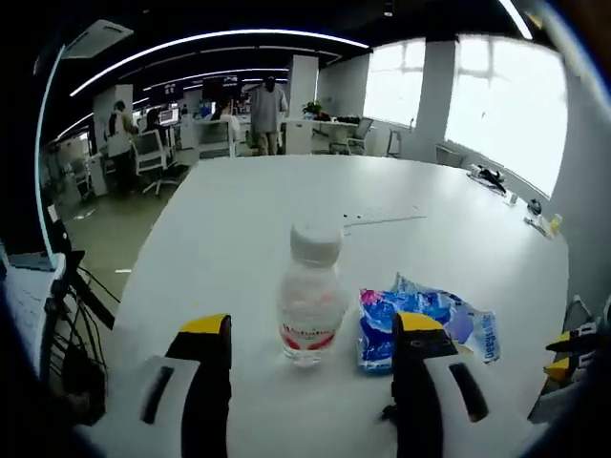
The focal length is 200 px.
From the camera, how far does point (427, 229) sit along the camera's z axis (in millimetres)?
456

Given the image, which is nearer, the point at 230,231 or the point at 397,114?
the point at 230,231

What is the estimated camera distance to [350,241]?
396 mm

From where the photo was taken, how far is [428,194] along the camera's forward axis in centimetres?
66.9

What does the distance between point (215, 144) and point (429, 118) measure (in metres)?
3.07

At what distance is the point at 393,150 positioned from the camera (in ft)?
10.55

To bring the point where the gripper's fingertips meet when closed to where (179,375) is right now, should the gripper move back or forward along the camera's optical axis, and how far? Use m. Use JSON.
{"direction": "back", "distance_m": 0.078}

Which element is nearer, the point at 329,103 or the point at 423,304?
the point at 423,304

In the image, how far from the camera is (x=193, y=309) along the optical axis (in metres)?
0.24

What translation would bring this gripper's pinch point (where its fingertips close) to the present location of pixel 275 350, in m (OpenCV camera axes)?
(-0.042, 0.099, 0.084)

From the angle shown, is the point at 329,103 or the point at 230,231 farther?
the point at 329,103

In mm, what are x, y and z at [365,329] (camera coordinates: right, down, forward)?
(59, 114, 198)

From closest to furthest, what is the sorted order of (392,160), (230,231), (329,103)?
(230,231) → (392,160) → (329,103)

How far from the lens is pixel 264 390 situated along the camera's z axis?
16.3cm

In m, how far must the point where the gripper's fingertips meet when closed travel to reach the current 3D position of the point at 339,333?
0.14

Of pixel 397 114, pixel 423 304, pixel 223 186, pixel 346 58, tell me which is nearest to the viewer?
pixel 423 304

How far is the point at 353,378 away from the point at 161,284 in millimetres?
321

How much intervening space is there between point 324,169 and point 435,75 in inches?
120.19

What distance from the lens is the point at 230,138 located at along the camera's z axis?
1.99m

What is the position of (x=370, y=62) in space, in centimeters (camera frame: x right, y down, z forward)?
(137.6, -383.8, 337.2)

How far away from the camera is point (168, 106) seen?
207.7cm

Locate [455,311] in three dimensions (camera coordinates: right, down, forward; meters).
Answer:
(0.230, 0.135, 0.240)

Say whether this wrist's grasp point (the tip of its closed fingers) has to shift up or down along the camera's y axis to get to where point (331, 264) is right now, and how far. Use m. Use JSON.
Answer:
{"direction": "up", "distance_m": 0.027}

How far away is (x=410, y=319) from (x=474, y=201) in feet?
3.12

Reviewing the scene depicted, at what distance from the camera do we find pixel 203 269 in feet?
1.00

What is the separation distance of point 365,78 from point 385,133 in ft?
5.61

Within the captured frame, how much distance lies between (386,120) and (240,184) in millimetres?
3909
